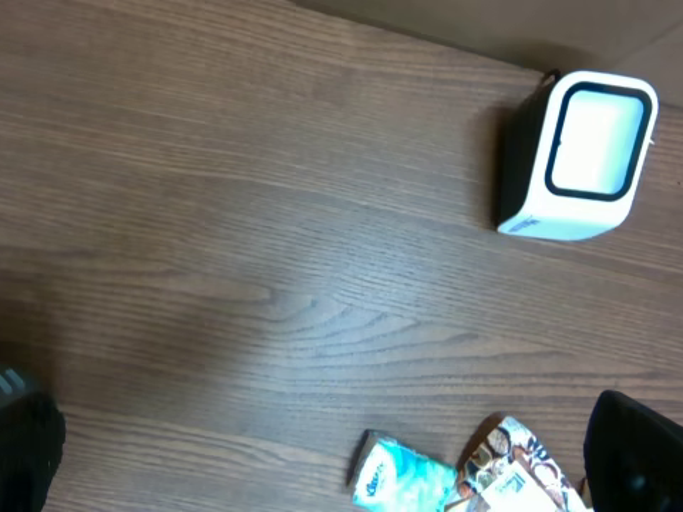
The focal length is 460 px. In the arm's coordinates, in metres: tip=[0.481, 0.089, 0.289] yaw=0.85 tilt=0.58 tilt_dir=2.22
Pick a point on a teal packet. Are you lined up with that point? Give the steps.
Teal packet: at (401, 482)
Spot straight below the gripper: (250, 335)
Error right in the picture ≈ 0.119 m
Error up in the picture ≈ -0.114 m
Picture right, in the arm's axes = (cos(yaw), sin(yaw)) = (cos(0.85), sin(0.85)) = (0.660, 0.751)
Picture up, in the arm's axes = (-sin(yaw), cos(yaw)) = (-0.751, 0.660)
Move = error right * picture right + error up * picture up = 0.119 * (0.660, 0.751) + (-0.114) * (-0.751, 0.660) = (0.164, 0.014) m
Target = tip + move = (0.481, 0.089) + (0.164, 0.014) = (0.645, 0.103) m
Length of the move = sqrt(0.164^2 + 0.014^2) = 0.165 m
Lined up (within 0.02 m)? 0.165 >= 0.02, so no
